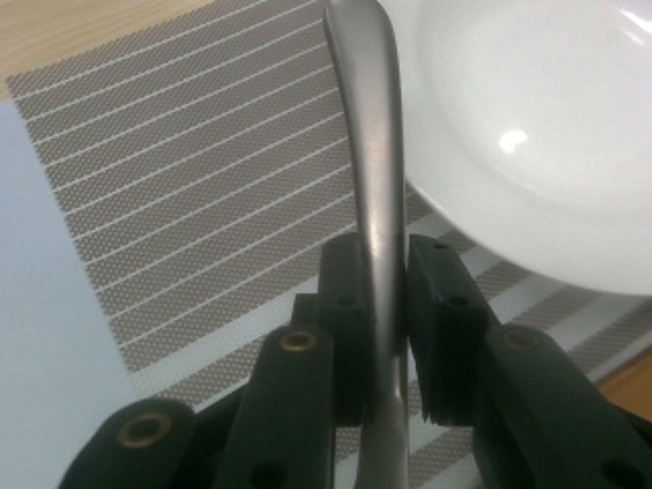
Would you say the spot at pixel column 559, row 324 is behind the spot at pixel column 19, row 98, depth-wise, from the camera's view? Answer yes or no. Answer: no
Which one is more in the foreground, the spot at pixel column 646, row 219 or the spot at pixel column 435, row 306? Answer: spot at pixel column 435, row 306
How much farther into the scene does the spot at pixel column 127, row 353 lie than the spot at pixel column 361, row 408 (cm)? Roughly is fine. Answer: 10
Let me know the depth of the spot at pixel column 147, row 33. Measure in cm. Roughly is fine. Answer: 22
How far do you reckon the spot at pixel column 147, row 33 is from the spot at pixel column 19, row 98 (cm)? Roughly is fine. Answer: 7
